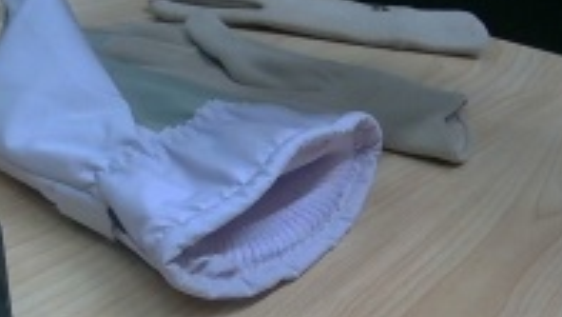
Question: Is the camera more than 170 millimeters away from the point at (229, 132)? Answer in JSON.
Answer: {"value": true}

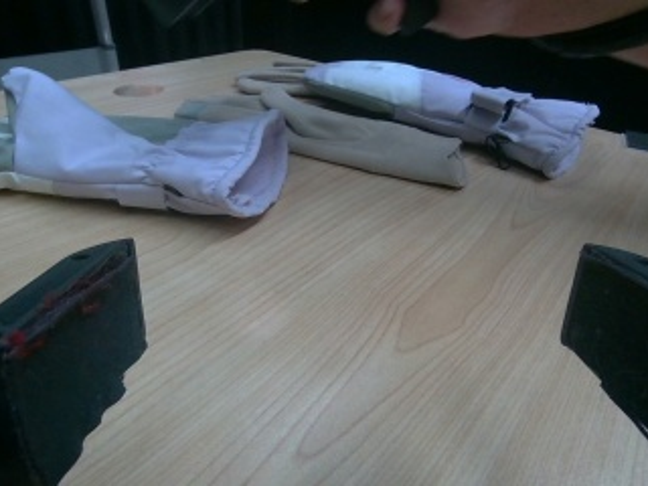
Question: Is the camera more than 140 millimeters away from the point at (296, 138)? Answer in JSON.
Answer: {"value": true}

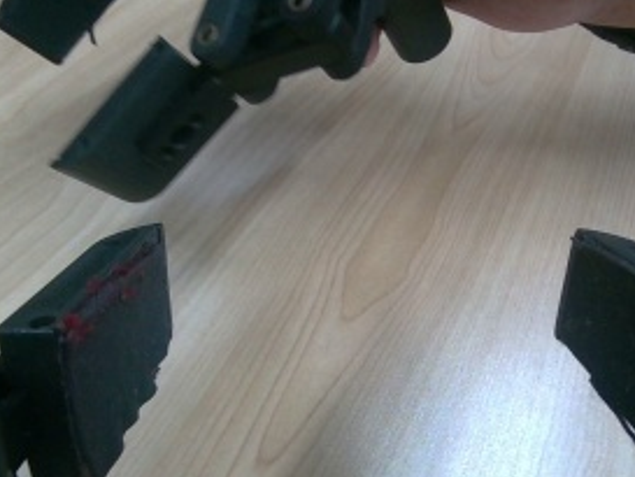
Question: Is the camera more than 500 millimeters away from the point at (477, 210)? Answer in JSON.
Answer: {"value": false}

